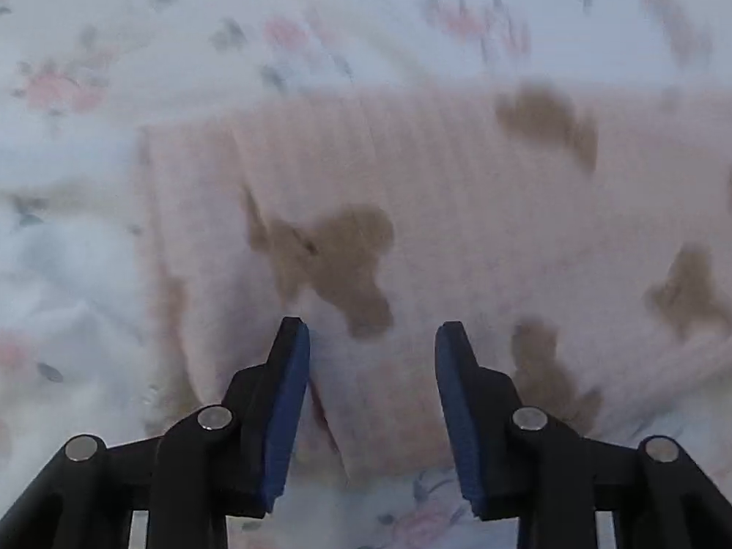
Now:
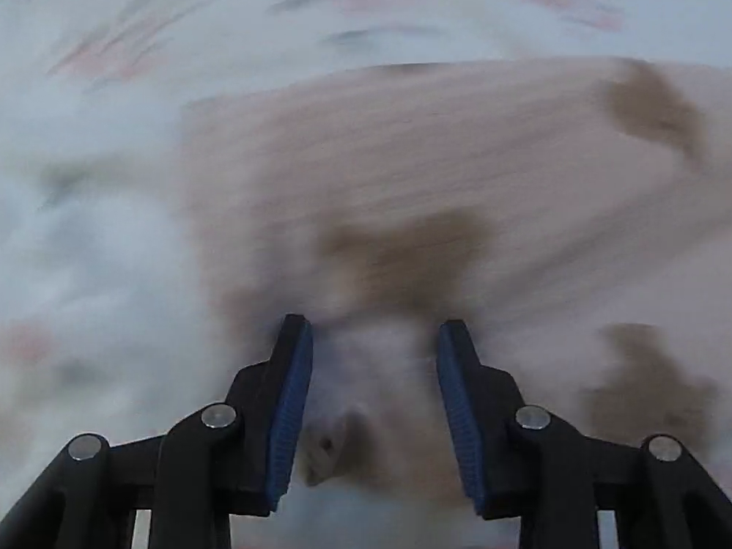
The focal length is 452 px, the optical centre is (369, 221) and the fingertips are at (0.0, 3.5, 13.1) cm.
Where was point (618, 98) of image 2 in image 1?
[526, 123]
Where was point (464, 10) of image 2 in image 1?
[387, 38]
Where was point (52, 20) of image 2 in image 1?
[10, 49]
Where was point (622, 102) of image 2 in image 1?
[529, 127]
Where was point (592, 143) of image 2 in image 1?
[496, 166]
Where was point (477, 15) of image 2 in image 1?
[398, 43]
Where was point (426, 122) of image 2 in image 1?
[347, 148]
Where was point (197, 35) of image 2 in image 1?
[144, 65]
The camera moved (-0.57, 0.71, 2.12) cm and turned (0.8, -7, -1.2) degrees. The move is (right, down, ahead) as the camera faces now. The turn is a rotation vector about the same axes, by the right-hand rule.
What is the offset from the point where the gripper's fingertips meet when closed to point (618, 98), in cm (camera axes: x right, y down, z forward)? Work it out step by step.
In image 1: (526, 123)
Lens distortion: too large to triangulate
Depth ~ 14.5 cm
Right of the camera ~ 9.2 cm
Down from the camera ~ -4.6 cm
Offset = (right, down, depth) - fingertips = (9.2, -4.6, 14.5) - (0.0, 3.5, 13.1) = (9.2, -8.1, 1.4) cm
Would closing now pinch that exact spot? no
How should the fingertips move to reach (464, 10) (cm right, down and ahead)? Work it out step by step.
In image 1: (387, 38)
Lens distortion: too large to triangulate
Depth ~ 16.4 cm
Right of the camera ~ 3.8 cm
Down from the camera ~ -8.4 cm
Offset = (right, down, depth) - fingertips = (3.8, -8.4, 16.4) - (0.0, 3.5, 13.1) = (3.8, -11.9, 3.3) cm
Would closing now pinch that exact spot? no
